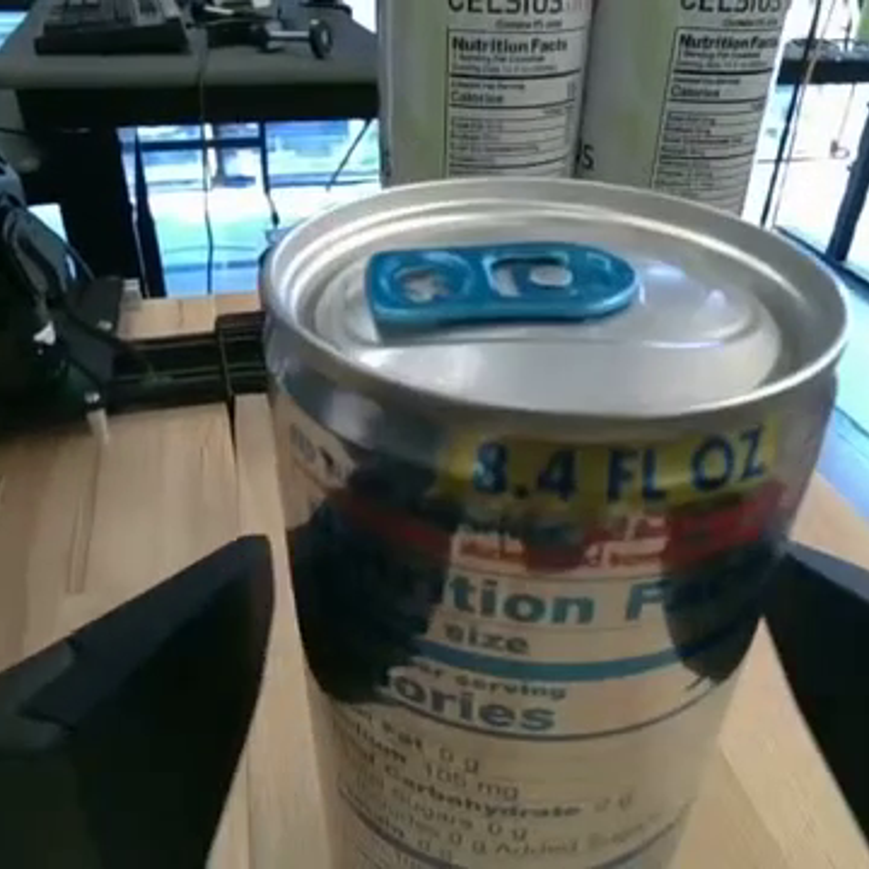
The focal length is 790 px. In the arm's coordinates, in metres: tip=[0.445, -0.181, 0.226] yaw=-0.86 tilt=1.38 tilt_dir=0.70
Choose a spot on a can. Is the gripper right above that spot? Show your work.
Can: pixel (483, 59)
Where the gripper would land: (540, 566)
Offset right in the picture ≈ -0.009 m
Offset up in the picture ≈ 0.127 m
Picture right, in the arm's axes = (cos(yaw), sin(yaw)) = (cos(-0.86), sin(-0.86)) = (0.652, -0.758)
Picture up, in the arm's axes = (-sin(yaw), cos(yaw)) = (0.758, 0.652)
Move = offset right · picture right + offset up · picture up = -0.009 · (0.652, -0.758) + 0.127 · (0.758, 0.652) = (0.090, 0.090) m
Goal = tip + move = (0.445, -0.181) + (0.090, 0.090) = (0.535, -0.091) m
Distance to move = √(0.090² + 0.090²) = 0.127 m
Lined up (within 0.02 m)? 0.127 ≥ 0.02, so no
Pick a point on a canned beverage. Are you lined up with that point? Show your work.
Canned beverage: pixel (553, 341)
Where the gripper would land: (540, 566)
Offset right in the picture ≈ -0.006 m
Offset up in the picture ≈ -0.030 m (measured parallel to the ground, though from here the point appears above the landing spot)
Picture right, in the arm's axes = (cos(yaw), sin(yaw)) = (cos(-0.86), sin(-0.86)) = (0.652, -0.758)
Picture up, in the arm's axes = (-sin(yaw), cos(yaw)) = (0.758, 0.652)
Move = offset right · picture right + offset up · picture up = -0.006 · (0.652, -0.758) + (-0.030) · (0.758, 0.652) = (-0.027, -0.015) m
Goal = tip + move = (0.445, -0.181) + (-0.027, -0.015) = (0.418, -0.196) m
Distance to move = √((-0.027)² + (-0.015)²) = 0.031 m
Lined up (within 0.02 m)? 0.031 ≥ 0.02, so no
